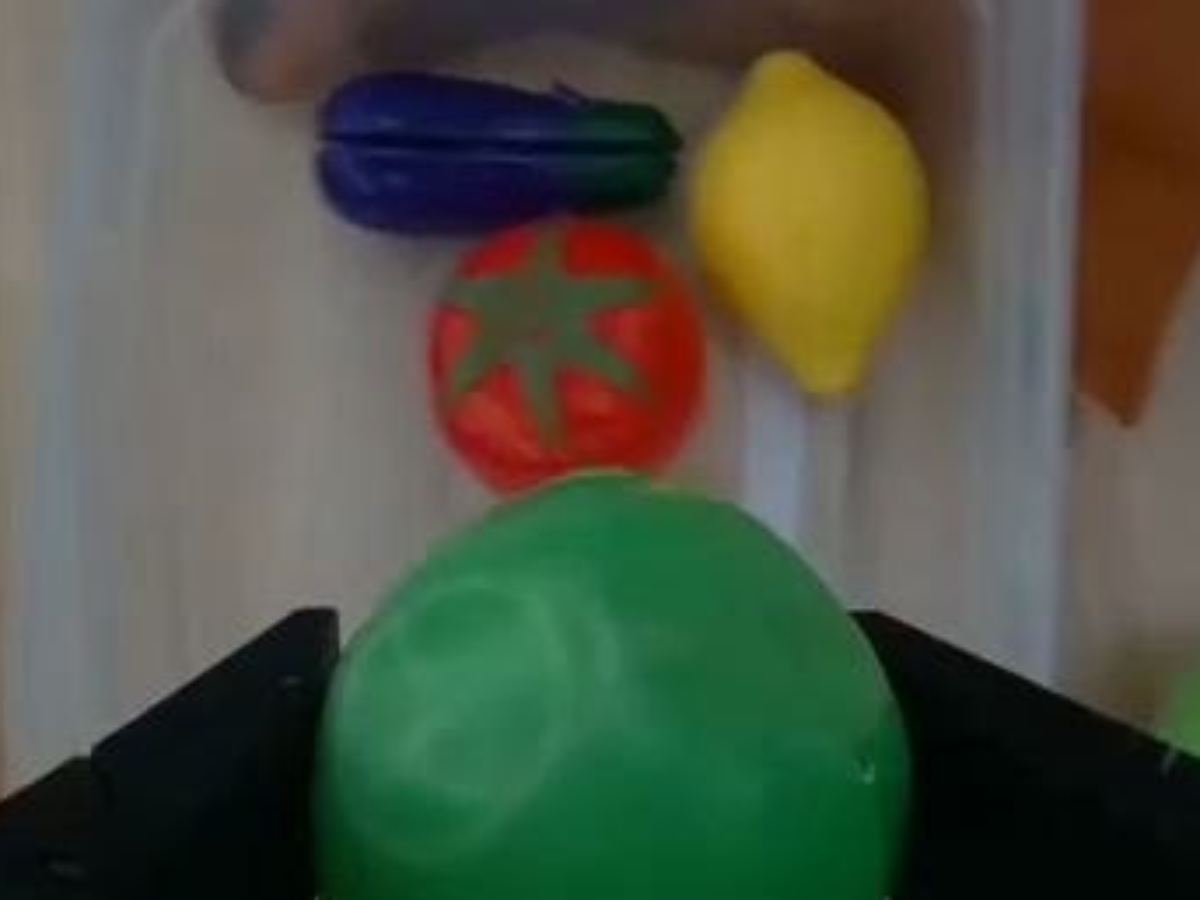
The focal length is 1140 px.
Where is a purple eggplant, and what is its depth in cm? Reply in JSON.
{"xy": [491, 145], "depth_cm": 22.3}
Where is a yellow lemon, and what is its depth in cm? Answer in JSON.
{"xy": [813, 204], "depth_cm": 19.9}
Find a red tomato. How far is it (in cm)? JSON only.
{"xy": [565, 351], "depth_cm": 19.9}
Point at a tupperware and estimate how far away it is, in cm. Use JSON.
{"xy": [956, 8], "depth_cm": 18.2}
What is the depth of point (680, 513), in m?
0.085
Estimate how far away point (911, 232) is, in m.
0.201
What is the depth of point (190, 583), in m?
0.264
